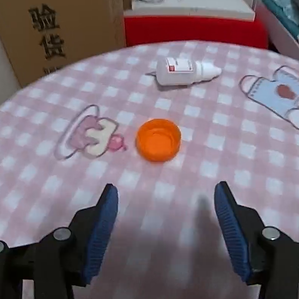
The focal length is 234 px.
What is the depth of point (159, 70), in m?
0.19
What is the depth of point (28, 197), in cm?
13.6
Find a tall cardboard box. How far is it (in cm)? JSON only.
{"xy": [60, 1], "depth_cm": 61.0}
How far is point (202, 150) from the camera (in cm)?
16.4
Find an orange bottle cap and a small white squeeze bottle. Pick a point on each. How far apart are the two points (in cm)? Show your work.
Orange bottle cap: pixel (158, 139), depth ≈ 15.6 cm
Small white squeeze bottle: pixel (185, 70), depth ≈ 18.9 cm
Gap in the image plane ≈ 5.9 cm
Depth gap = 18.9 - 15.6 = 3.3 cm
Distance = √(gap in the image plane² + depth gap²) = √(5.9² + 3.3²) = 6.8 cm
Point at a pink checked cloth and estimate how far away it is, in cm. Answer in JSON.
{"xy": [10, 179], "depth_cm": 14.3}
